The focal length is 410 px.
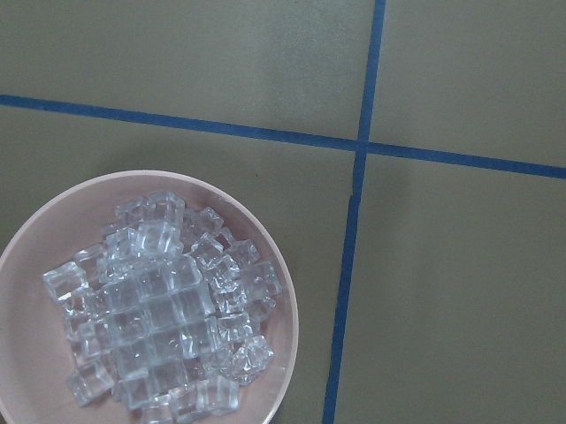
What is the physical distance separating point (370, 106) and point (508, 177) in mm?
138

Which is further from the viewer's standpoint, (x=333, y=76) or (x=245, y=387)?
(x=333, y=76)

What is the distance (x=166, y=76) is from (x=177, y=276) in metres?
0.187

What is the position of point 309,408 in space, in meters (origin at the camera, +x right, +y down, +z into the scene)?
(0.021, 0.170, 0.350)

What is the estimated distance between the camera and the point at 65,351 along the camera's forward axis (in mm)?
314

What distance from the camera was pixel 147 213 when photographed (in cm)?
30.3

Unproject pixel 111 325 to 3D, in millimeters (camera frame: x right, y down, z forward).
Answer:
(-126, 84, 299)

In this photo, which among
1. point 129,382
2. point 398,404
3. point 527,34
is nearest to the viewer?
point 129,382

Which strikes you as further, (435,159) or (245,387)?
(435,159)

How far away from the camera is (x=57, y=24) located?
376mm

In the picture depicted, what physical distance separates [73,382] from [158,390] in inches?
2.62

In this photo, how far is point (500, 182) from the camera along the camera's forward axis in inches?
14.33

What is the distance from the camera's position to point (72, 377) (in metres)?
0.305

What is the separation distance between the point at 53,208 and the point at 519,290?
375 mm

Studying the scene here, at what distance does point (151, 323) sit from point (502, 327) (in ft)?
0.961

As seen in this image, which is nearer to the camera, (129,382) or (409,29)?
(129,382)

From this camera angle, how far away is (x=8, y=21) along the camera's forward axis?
14.80 inches

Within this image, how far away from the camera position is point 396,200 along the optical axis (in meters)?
0.363

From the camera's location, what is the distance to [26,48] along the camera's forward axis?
374mm

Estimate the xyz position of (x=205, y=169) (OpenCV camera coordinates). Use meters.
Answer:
(-0.070, -0.037, 0.365)

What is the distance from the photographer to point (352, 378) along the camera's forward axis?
0.352 meters

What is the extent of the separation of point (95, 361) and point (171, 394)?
0.209 ft

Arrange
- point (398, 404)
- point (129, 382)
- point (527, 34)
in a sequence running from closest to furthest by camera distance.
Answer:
1. point (129, 382)
2. point (398, 404)
3. point (527, 34)
